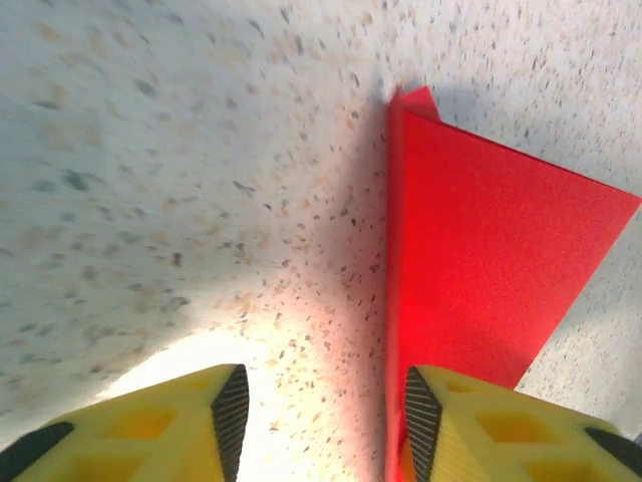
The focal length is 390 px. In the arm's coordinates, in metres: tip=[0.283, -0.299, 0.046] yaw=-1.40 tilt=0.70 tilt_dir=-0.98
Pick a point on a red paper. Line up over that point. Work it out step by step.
Red paper: at (487, 220)
Spot straight below the gripper: (257, 333)
Gap right in the picture: about 0.070 m
Gap up in the picture: about 0.033 m
Picture right, in the arm's axes = (cos(yaw), sin(yaw)) = (cos(-1.40), sin(-1.40)) = (0.170, -0.985)
Picture up, in the arm's axes = (-sin(yaw), cos(yaw)) = (0.985, 0.170)
Move = gap right * picture right + gap up * picture up = 0.070 * (0.170, -0.985) + 0.033 * (0.985, 0.170) = (0.044, -0.063) m
Target = tip + move = (0.283, -0.299) + (0.044, -0.063) = (0.327, -0.362) m
Length of the move = sqrt(0.044^2 + (-0.063)^2) = 0.077 m
Lined up before moving (within 0.02 m)? 0.077 >= 0.02, so no
